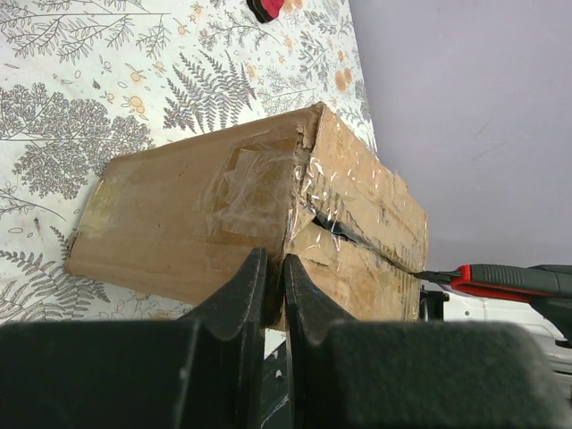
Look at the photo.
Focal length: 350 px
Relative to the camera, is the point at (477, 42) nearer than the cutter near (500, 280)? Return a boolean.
false
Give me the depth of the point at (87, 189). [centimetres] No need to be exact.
Close to 29 cm.
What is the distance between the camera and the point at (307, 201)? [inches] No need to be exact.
6 in, roughly.
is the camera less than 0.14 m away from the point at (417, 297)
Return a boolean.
false
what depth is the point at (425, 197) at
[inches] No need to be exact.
The camera is 31 in from the point at (425, 197).
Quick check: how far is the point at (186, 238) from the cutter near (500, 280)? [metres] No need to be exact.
Best guess: 0.22 m.
